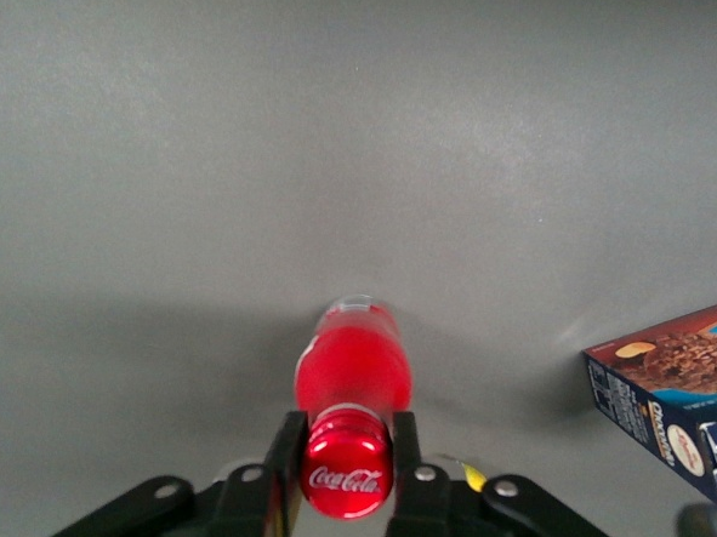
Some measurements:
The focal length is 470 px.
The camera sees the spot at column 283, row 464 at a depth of 12.0 cm.
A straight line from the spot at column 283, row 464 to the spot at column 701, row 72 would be 31.3 cm long.
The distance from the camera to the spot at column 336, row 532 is 29.6 cm.
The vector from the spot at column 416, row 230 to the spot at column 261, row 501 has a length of 19.7 cm.
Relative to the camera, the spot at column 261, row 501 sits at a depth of 10.2 cm.
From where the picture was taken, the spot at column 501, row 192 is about 27.4 cm away.
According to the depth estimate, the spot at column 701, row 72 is 26.7 cm from the camera.
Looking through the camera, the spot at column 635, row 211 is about 27.5 cm away.
